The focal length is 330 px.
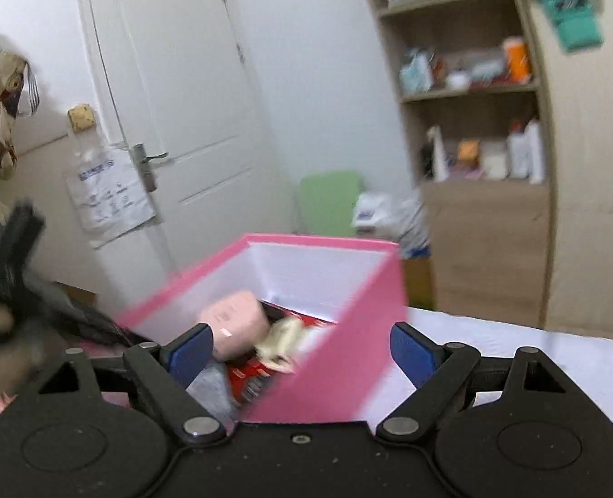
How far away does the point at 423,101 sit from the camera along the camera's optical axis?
1132mm

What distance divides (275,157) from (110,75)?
98.8cm

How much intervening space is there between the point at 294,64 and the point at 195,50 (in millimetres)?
493

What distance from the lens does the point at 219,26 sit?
1.431m

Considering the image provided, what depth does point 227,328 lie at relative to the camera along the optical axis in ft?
1.063

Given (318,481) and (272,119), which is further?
(272,119)

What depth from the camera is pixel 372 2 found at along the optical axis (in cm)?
88.2

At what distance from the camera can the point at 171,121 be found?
130.6cm

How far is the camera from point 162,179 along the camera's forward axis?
1.302 meters

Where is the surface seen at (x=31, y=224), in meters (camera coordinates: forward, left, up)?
(0.186, 0.202, 0.019)

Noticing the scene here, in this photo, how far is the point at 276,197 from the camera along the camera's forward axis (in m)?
1.832

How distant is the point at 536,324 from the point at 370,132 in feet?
3.561

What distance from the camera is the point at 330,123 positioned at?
61.83 inches

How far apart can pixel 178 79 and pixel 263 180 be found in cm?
69.8

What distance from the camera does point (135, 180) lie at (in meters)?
1.201

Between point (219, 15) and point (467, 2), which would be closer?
point (467, 2)

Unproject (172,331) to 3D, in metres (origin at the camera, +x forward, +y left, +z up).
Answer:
(0.335, 0.143, -0.088)

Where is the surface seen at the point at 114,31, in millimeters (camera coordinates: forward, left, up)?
(1021, 793, 915)

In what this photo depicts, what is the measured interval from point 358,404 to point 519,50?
108.4 cm

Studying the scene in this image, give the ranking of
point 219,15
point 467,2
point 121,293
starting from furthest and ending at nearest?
1. point 219,15
2. point 121,293
3. point 467,2

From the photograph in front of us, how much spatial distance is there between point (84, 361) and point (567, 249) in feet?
3.836

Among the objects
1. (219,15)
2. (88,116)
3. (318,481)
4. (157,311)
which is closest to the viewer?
(318,481)

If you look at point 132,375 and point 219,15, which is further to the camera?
point 219,15
